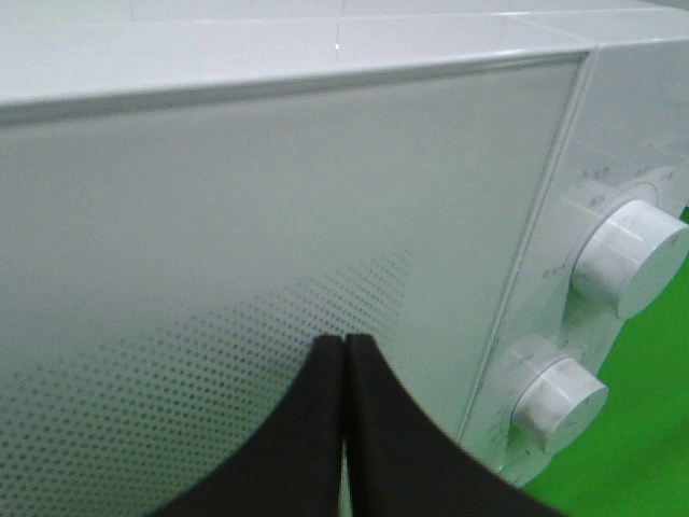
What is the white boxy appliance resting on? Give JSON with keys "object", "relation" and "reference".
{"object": "white boxy appliance", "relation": "on", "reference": "green surface"}
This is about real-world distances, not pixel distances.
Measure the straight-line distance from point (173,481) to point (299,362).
Roughly 37 mm
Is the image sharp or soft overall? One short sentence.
The image is a bit soft and low-res overall.
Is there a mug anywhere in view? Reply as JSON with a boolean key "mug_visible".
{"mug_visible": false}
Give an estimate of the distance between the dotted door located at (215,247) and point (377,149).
Roughly 38 mm
